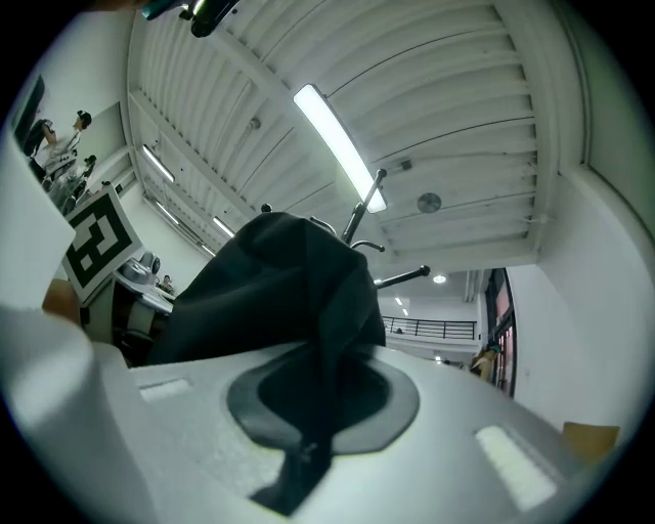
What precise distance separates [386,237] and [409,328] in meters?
4.890

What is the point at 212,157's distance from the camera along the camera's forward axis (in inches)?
71.95

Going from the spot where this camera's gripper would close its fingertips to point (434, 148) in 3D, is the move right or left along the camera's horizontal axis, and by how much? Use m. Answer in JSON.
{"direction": "right", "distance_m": 0.895}

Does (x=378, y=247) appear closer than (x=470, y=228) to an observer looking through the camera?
Yes

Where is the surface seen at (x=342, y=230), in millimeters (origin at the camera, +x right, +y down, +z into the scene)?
(201, -429, 2258)

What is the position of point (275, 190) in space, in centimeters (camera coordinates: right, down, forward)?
(-76.4, -99.5, 205.9)

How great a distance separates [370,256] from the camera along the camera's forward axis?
2386mm

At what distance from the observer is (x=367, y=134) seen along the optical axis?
3.638 feet

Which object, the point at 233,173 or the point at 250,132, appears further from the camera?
the point at 233,173

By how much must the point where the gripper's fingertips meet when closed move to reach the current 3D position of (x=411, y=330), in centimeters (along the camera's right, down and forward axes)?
(314.0, 260.3, 502.0)

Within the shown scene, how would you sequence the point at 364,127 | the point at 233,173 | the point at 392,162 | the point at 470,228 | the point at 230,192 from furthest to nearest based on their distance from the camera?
the point at 230,192, the point at 233,173, the point at 470,228, the point at 392,162, the point at 364,127

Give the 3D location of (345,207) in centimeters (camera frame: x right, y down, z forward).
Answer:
(20.9, -66.2, 188.1)

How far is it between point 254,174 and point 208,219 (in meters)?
2.625

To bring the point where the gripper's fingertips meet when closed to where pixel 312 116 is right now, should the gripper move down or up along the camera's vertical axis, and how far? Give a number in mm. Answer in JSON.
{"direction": "up", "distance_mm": 1092}

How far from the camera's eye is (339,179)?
1591 millimetres

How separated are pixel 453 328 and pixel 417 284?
2013 mm

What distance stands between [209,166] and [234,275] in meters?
3.175

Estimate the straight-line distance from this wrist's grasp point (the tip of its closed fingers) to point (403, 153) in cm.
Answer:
157.4

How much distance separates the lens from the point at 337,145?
3.338 feet

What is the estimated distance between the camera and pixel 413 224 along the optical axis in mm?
1693

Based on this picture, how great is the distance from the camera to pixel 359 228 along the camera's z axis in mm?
2072

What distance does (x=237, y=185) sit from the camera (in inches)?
87.31

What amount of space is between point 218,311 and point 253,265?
4.1 centimetres

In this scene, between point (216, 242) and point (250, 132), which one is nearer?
point (250, 132)

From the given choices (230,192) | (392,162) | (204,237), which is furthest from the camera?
(204,237)

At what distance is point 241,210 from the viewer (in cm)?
249.4

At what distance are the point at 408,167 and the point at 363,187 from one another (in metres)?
0.500
